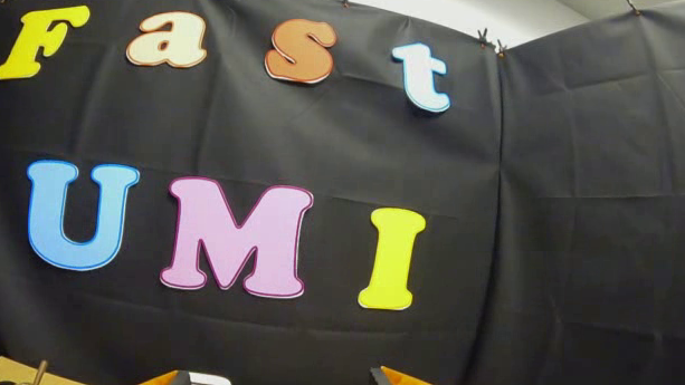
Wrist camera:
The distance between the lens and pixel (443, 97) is 121cm.
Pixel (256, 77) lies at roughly 102cm from the camera.
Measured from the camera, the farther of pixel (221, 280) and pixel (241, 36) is pixel (241, 36).
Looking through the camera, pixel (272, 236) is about 92cm away.
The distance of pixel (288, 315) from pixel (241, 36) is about 96cm.
